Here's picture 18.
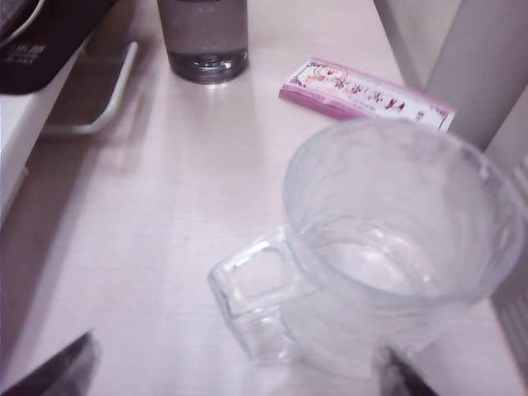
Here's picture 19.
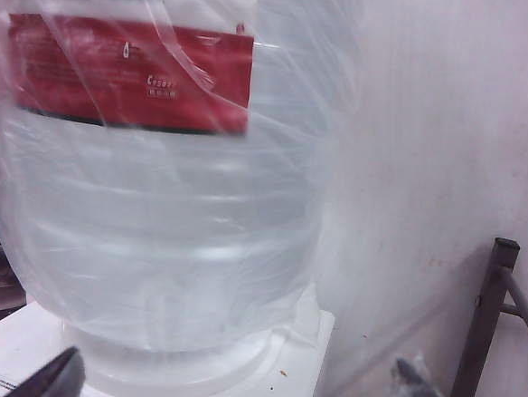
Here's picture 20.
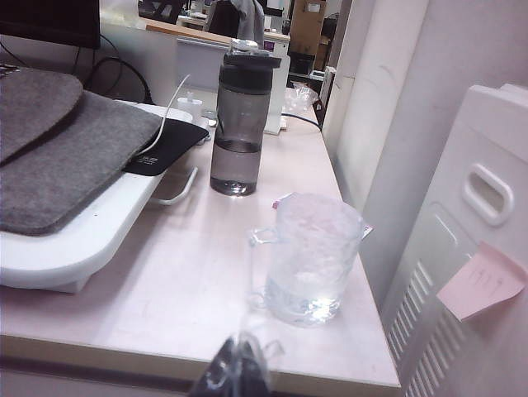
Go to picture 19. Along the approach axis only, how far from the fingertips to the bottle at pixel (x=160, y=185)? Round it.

around 14 centimeters

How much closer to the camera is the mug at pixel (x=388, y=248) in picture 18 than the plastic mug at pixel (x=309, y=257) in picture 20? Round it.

10 centimeters

